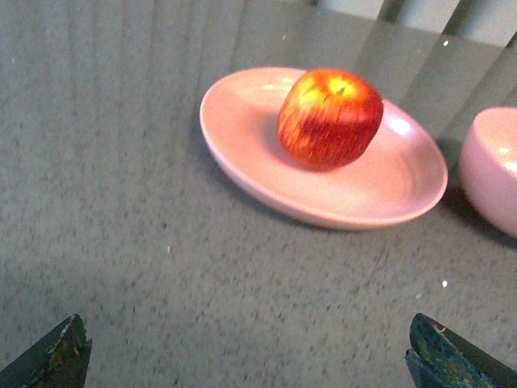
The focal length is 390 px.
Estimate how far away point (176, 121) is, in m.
0.33
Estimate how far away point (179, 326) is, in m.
0.20
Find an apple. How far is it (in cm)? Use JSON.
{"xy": [330, 115], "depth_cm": 25.6}
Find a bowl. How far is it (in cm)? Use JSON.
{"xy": [488, 162], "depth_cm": 26.3}
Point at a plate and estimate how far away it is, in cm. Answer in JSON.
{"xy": [395, 183], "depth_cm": 30.6}
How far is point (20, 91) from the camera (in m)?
0.33
